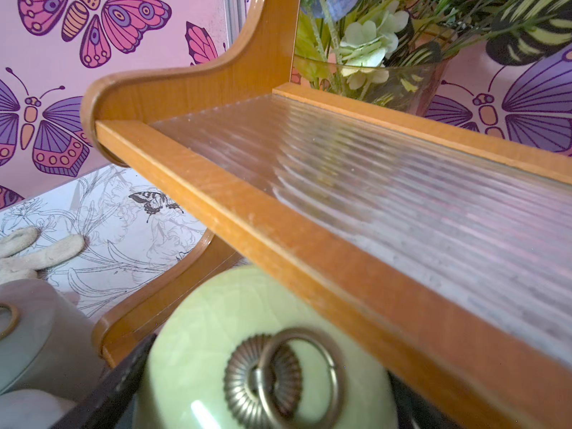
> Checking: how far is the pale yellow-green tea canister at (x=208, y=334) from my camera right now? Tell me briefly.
About 7.4 centimeters.
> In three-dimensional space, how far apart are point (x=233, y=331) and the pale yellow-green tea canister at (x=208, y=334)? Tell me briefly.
Best guess: 0.8 centimeters.
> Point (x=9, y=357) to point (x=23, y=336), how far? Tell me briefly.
Estimated: 1.0 centimeters.
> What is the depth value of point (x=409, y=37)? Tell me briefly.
Point (x=409, y=37) sits about 22.7 centimeters away.
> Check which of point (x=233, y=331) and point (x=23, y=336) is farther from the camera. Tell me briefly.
Point (x=23, y=336) is further away.
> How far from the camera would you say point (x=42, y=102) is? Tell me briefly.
Somewhere near 33.2 centimeters.
